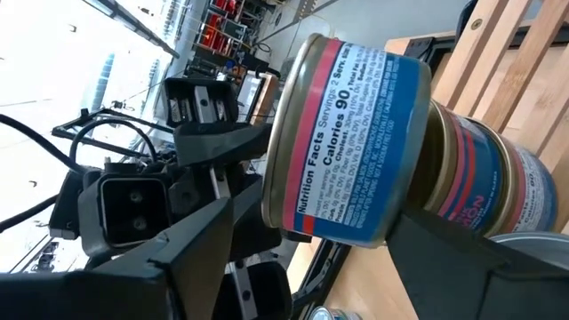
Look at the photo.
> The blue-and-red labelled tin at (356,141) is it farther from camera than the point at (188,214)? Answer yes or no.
no
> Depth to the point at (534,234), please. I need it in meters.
0.099
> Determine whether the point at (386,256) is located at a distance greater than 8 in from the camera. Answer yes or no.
yes
